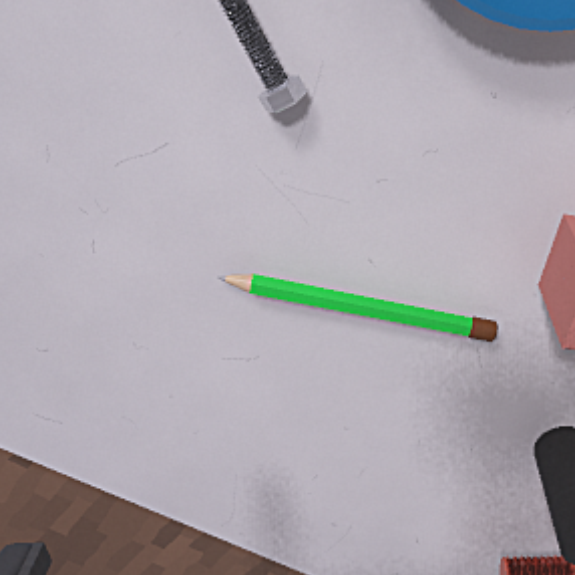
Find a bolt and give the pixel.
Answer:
(258, 49)

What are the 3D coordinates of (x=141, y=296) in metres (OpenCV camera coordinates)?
(-0.053, 0.004, 0.287)

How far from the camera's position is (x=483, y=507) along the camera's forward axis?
0.33 metres

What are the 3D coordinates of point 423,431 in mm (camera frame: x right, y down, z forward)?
(57, 61, 310)

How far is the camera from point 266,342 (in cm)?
29.3

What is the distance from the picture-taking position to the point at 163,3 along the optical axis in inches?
9.29

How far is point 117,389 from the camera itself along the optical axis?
310 mm

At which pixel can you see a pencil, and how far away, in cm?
[364,306], 27.2 cm

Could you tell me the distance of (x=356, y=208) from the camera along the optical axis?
26.2 cm

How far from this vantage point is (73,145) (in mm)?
261

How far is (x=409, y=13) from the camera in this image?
23.0 cm

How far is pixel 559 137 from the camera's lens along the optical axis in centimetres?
24.3
